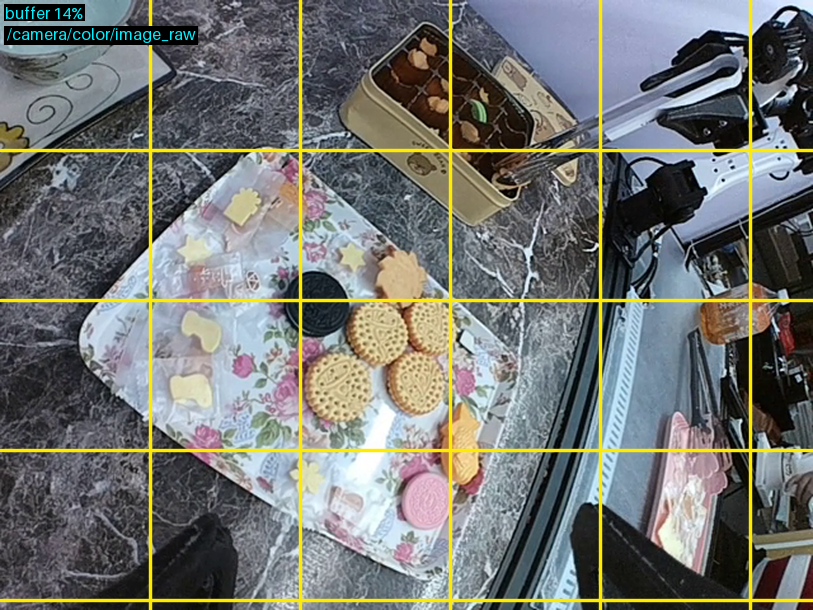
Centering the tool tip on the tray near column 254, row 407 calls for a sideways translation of nine centimetres to the left.
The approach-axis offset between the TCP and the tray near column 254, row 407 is fifteen centimetres.
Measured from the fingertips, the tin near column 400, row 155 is thirty-five centimetres away.
